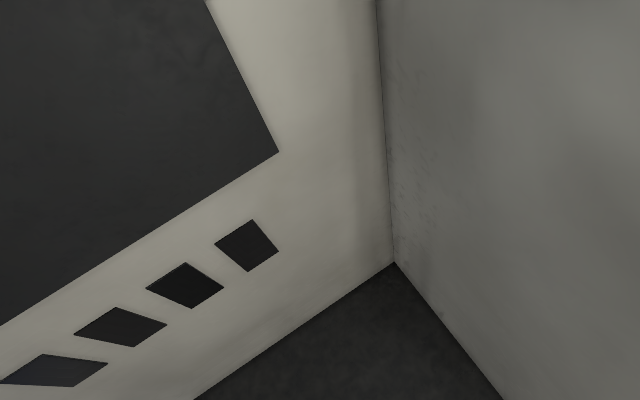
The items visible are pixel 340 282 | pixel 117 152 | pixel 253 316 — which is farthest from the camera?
pixel 340 282

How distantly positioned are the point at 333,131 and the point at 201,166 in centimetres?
27.4

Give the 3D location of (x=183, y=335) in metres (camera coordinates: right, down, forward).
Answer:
(-0.388, 0.385, 1.057)

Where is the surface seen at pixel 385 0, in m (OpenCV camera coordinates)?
(0.097, -0.296, 0.552)

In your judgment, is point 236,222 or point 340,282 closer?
point 236,222

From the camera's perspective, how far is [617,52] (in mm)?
304

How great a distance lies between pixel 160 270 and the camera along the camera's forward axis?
78.0 centimetres

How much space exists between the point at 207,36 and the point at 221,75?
0.060 metres

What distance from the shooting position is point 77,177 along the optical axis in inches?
20.34

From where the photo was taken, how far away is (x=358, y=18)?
58.4cm

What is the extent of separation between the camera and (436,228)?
92.2 centimetres

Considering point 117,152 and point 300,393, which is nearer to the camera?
point 117,152

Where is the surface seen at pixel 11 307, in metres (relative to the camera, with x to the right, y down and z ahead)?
(-0.519, 0.181, 0.625)

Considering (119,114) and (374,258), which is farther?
(374,258)

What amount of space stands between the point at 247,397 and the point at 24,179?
130.5 centimetres

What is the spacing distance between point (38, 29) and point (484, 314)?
104.6cm

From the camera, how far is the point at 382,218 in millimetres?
1217

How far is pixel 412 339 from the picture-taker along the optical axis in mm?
1473

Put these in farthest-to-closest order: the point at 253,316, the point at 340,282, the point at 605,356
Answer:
the point at 340,282, the point at 253,316, the point at 605,356

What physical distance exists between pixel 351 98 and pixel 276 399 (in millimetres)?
1260

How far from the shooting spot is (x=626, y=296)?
18.12 inches

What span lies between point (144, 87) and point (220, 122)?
0.418 feet

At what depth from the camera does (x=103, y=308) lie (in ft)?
2.525
